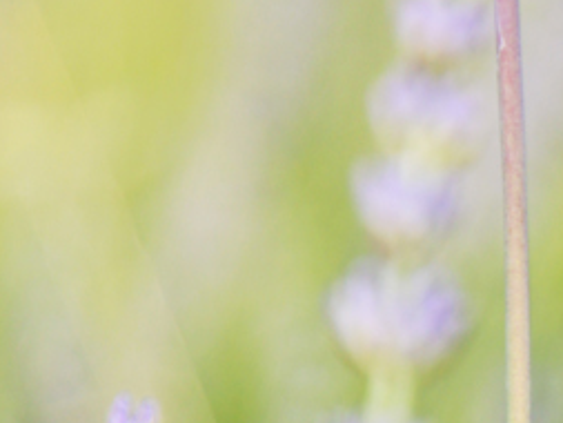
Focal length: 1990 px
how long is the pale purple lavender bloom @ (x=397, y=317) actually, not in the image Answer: That's around 15mm.
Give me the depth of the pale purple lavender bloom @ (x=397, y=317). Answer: Looks like 212mm.
